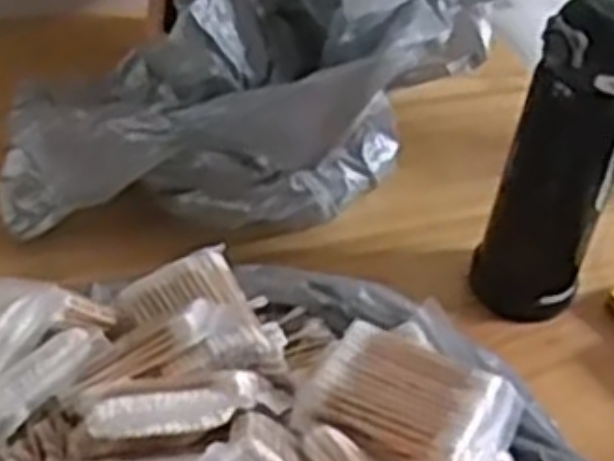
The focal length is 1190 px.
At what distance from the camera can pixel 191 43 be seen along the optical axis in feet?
2.302

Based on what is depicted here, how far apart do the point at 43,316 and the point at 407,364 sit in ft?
0.552

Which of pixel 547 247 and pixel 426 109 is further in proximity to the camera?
pixel 426 109

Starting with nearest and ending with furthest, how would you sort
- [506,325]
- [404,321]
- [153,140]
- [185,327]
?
[185,327]
[404,321]
[153,140]
[506,325]

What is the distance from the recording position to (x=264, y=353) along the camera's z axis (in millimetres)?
588

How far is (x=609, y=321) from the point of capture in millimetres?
789

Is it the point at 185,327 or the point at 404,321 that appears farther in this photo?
the point at 404,321

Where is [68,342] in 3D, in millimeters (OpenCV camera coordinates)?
(-106, 50, 529)

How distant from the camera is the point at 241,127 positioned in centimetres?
69.4

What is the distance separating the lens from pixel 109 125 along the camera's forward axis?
27.82 inches

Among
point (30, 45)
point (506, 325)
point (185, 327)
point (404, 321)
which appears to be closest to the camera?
point (185, 327)

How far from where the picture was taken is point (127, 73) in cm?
77.8

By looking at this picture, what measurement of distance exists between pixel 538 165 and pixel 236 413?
0.323 meters

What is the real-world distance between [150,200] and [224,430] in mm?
292

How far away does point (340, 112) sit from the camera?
2.340 feet

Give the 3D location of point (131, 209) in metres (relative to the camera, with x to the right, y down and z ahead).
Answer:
(-0.113, -0.013, 0.761)

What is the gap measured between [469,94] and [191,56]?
0.338m

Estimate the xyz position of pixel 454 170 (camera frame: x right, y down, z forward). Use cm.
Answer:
(11.6, -4.7, 93.7)

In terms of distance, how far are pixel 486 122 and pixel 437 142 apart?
0.046 m

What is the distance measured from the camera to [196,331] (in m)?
0.540

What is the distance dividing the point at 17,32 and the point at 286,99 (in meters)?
0.303

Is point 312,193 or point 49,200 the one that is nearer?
point 49,200

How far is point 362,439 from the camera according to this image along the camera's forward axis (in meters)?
0.528
